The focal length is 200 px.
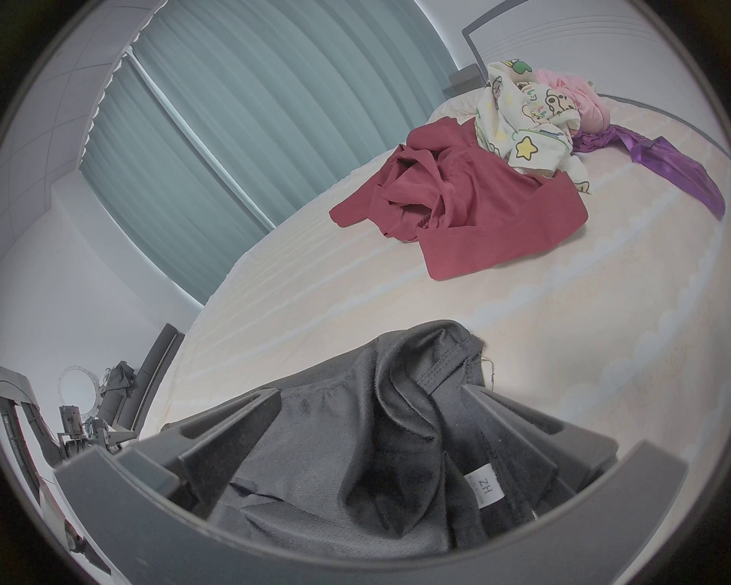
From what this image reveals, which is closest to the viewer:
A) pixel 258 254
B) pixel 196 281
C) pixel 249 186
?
pixel 258 254

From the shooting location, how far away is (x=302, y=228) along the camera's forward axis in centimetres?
65.5

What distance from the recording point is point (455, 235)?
5.20 inches

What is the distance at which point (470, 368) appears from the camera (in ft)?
0.346

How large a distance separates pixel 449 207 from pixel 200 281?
2.625 m

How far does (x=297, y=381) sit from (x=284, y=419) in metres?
0.037

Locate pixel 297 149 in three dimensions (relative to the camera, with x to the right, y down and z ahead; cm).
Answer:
(-47.2, -101.0, 115.9)

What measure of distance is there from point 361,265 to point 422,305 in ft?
0.400

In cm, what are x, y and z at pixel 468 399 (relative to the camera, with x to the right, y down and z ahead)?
(4.8, 4.9, 7.8)

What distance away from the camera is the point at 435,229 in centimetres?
14.1

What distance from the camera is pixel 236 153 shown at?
1.119m

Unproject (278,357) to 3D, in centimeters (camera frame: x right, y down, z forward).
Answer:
(-10.7, 8.0, 22.8)

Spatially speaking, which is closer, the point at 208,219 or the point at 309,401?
the point at 309,401

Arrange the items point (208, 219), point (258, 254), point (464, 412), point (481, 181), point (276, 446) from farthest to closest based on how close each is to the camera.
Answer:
point (208, 219) → point (258, 254) → point (481, 181) → point (276, 446) → point (464, 412)

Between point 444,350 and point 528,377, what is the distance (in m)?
0.052

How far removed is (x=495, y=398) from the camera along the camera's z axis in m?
0.066

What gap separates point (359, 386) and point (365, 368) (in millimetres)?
12

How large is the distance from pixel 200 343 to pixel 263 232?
4.223ft

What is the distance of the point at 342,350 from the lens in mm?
177

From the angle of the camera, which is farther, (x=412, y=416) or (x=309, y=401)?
(x=309, y=401)

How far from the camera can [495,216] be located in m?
0.168

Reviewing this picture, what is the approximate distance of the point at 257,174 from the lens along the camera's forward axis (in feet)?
4.090

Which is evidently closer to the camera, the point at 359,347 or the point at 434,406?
the point at 434,406
